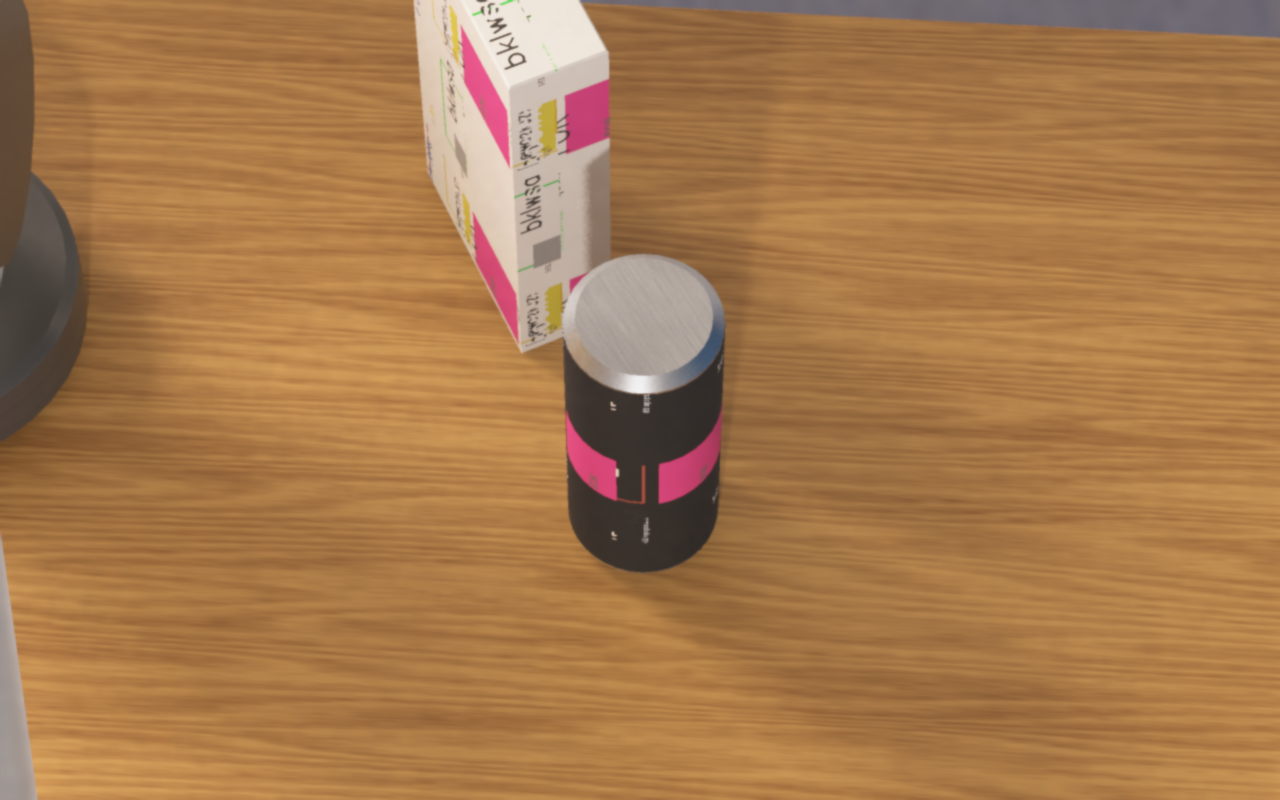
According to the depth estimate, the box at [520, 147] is 1.33m from the camera.
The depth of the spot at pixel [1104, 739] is 1.37m.
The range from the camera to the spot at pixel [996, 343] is 1.45m.
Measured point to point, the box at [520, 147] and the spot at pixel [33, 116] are 0.18m apart.
